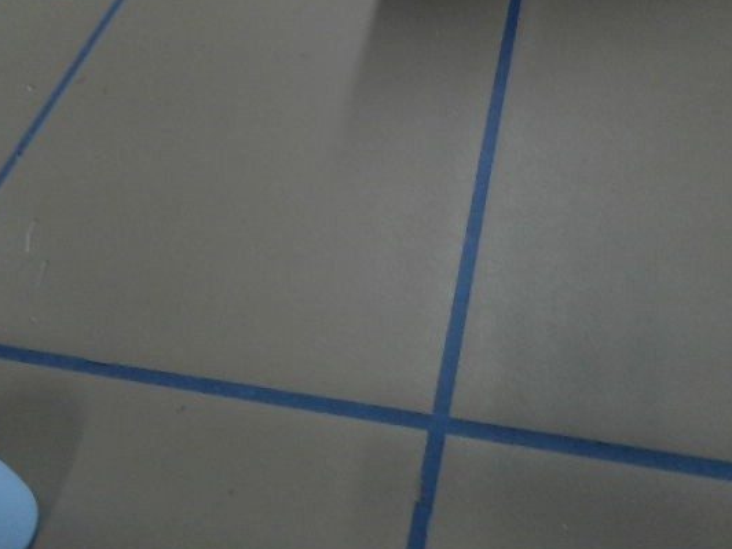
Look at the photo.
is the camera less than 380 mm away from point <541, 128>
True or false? False
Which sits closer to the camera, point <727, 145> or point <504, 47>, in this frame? point <727, 145>
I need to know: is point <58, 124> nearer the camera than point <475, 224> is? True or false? False
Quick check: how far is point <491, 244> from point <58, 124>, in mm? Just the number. 396
